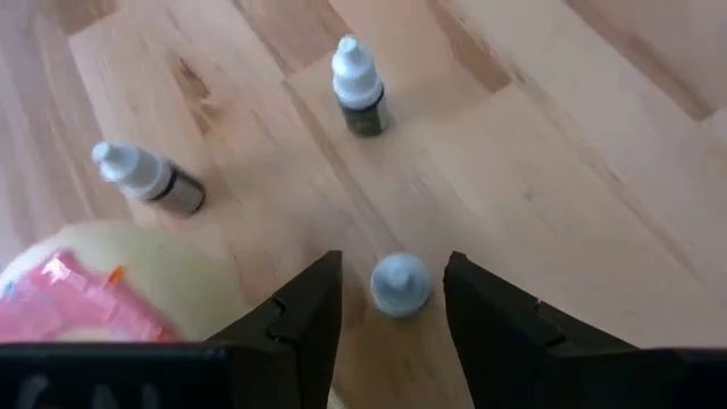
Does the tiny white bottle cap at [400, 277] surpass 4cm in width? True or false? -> False.
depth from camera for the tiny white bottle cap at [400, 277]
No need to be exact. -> 5in.
